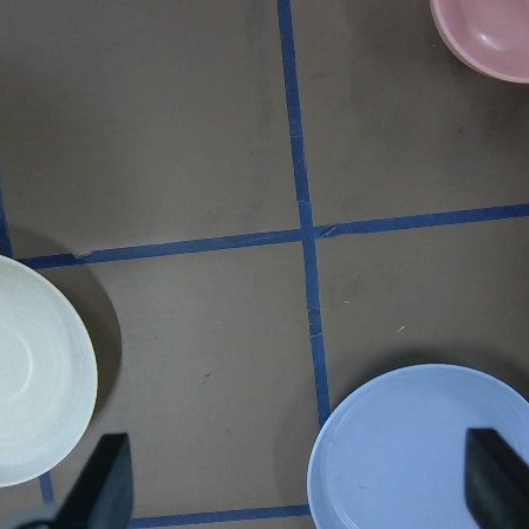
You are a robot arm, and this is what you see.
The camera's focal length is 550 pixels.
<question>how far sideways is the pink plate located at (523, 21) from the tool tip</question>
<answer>Close to 18.7 cm to the right.</answer>
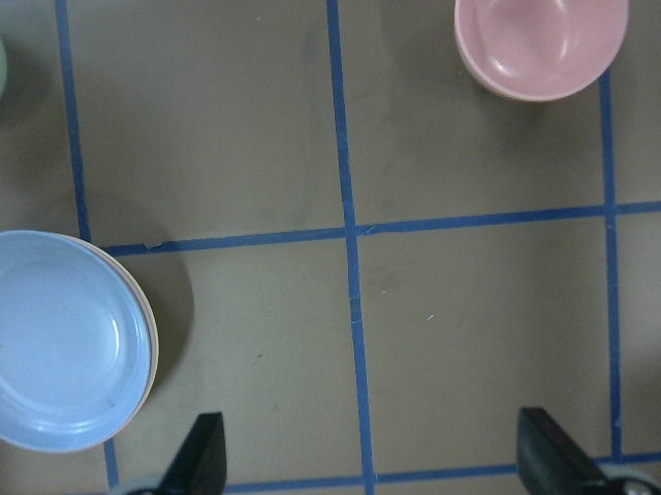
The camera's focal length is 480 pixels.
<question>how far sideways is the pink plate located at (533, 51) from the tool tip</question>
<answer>Close to 16.4 cm to the right.</answer>
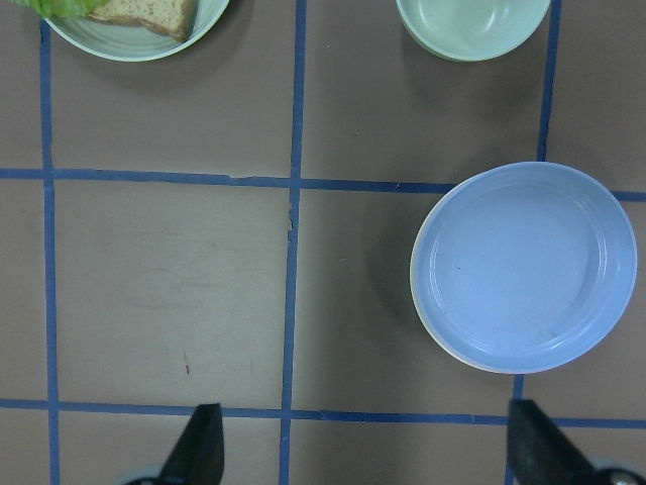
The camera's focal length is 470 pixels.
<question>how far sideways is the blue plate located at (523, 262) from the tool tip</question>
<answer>Close to 18.9 cm to the right.</answer>
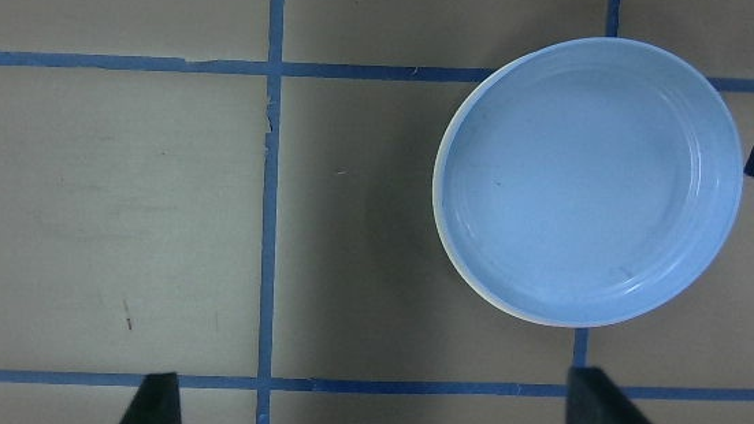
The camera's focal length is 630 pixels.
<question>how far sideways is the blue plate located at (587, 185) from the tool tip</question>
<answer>Close to 18.8 cm to the right.</answer>
